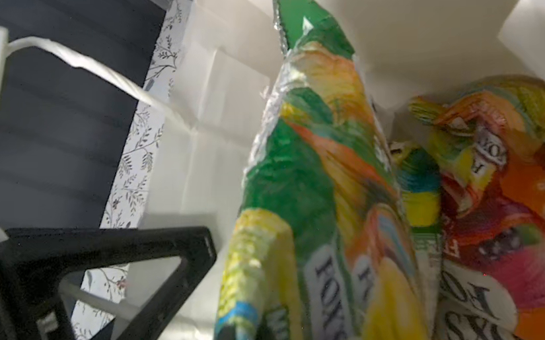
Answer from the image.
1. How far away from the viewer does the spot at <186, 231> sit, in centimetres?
I'd say 18.4 cm.
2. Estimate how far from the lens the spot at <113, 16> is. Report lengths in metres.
It's roughly 0.649 m from the lens.
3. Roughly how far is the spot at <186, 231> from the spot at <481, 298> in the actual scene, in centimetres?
~18.0 cm
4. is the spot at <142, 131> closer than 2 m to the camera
Yep.
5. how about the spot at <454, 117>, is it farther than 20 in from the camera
Nope.
